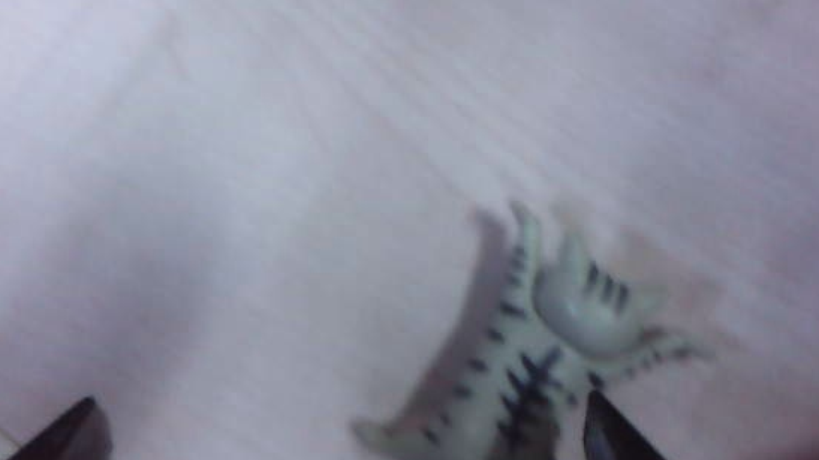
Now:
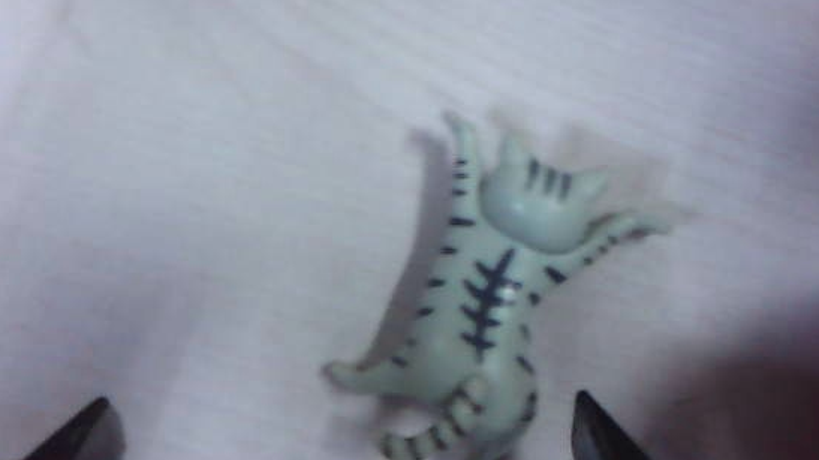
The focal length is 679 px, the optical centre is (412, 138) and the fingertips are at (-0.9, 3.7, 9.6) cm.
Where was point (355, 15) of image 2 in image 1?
[439, 90]
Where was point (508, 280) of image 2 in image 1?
[550, 379]
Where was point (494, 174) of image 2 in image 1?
[552, 271]
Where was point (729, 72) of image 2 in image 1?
[797, 212]
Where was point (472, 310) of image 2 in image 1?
[510, 401]
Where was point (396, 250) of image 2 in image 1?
[441, 320]
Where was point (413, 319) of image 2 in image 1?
[450, 396]
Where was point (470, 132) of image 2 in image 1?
[535, 225]
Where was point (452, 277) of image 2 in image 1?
[495, 364]
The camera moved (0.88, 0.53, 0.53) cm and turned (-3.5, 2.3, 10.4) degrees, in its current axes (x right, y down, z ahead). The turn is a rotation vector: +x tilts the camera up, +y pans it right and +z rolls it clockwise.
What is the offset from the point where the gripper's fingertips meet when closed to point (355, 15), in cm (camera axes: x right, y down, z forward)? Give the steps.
Match in image 1: (439, 90)
Lens distortion: small
With the camera's turn undone = (439, 90) rotated by (3.5, -2.3, -10.4) degrees = (399, 47)
Parallax in x = 399 - 355 = 44 px
Pixels from centre = 399 - 412 = -13 px
Depth = (focal length * move right - pixels from centre * move ahead) / parallax = (679 * 0.88 - (-13) * 0.53) / 44 = (597.52 - (-6.89)) / 44 = 604.41 / 44 = 13.7 cm
Right of the camera = (x - centre x) * depth / focal length = (355 - 412) * 13.7 / 679 = -1.2 cm
Down from the camera = (y - centre y) * depth / focal length = (15 - 138) * 13.7 / 679 = -2.5 cm
Offset = (right, down, depth) - fingertips = (-1.2, -2.5, 13.7) - (-0.9, 3.7, 9.6) = (-0.3, -6.2, 4.1) cm
Would closing now pinch that exact spot? no
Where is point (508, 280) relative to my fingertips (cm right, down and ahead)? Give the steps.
Match in image 1: (550, 379)
Lens distortion: small
With the camera's turn undone = (550, 379) rotated by (3.5, -2.3, -10.4) degrees = (556, 306)
Parallax in x = 556 - 508 = 48 px
Pixels from centre = 556 - 412 = 144 px
Depth = (focal length * move right - pixels from centre * move ahead) / parallax = (679 * 0.88 - 144 * 0.53) / 48 = (597.52 - 76.32) / 48 = 521.2 / 48 = 10.9 cm
Right of the camera = (x - centre x) * depth / focal length = (508 - 412) * 10.9 / 679 = 1.5 cm
Down from the camera = (y - centre y) * depth / focal length = (280 - 138) * 10.9 / 679 = 2.3 cm
Offset = (right, down, depth) - fingertips = (1.5, 2.3, 10.9) - (-0.9, 3.7, 9.6) = (2.4, -1.4, 1.3) cm
Would closing now pinch that exact spot? no
